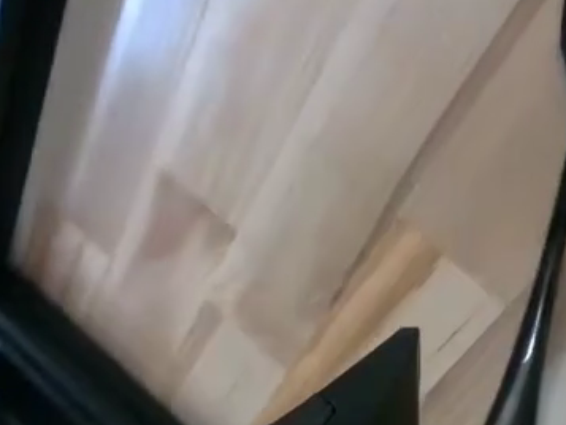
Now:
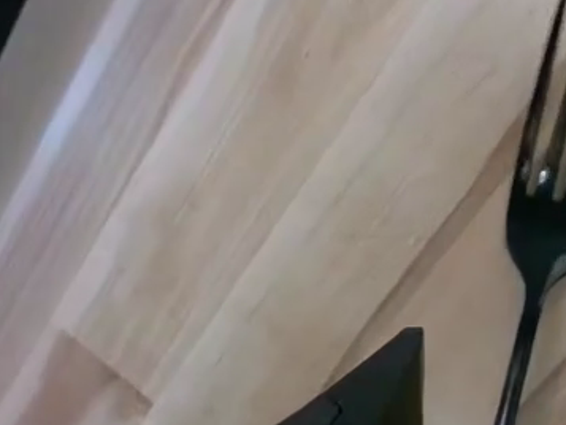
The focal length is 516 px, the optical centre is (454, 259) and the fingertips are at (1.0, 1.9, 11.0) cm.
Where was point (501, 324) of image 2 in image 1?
[554, 141]
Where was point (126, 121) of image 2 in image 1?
out of view
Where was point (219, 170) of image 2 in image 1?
out of view
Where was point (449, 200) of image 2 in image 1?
[504, 7]
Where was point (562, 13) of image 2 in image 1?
out of view
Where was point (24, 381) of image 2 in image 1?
[138, 212]
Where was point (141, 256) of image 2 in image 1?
[219, 90]
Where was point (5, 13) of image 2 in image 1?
out of view
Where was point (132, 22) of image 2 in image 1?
out of view
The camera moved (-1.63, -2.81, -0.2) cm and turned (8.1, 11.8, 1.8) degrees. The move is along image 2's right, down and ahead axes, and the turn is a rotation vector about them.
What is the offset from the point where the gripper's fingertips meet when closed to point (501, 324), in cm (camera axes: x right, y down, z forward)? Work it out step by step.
In image 1: (554, 141)
Lens distortion: small
Corrected for the turn = (554, 141) rotated by (-8.1, -11.8, -1.8) degrees = (443, 216)
Disparity in y = 216 - 324 = -108 px
Pixels from centre = 216 - 259 = -43 px
Depth = (focal length × move down - pixels from centre × move ahead) / disparity = (516 × (-2.81) - (-43) × (-0.2)) / (-108) = (-1449.96 - 8.6) / (-108) = -1458.56 / (-108) = 13.5 cm
Right of the camera = (x - centre x) × depth / focal length = (501 - 454) × 13.5 / 516 = 1.2 cm
Down from the camera = (y - centre y) × depth / focal length = (324 - 259) × 13.5 / 516 = 1.7 cm
Offset = (right, down, depth) - fingertips = (1.2, 1.7, 13.5) - (1.0, 1.9, 11.0) = (0.2, -0.2, 2.5) cm
Would the fingertips close on that exact spot? no
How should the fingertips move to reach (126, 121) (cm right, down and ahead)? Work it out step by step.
In image 1: out of view, so can't triangulate
Estimated depth ≈ 14.8 cm
Right of the camera ≈ -9.6 cm
Down from the camera ≈ -4.0 cm
Offset = (right, down, depth) - fingertips = (-9.6, -4.0, 14.8) - (1.0, 1.9, 11.0) = (-10.6, -5.9, 3.8) cm
Would the fingertips close on that exact spot? no
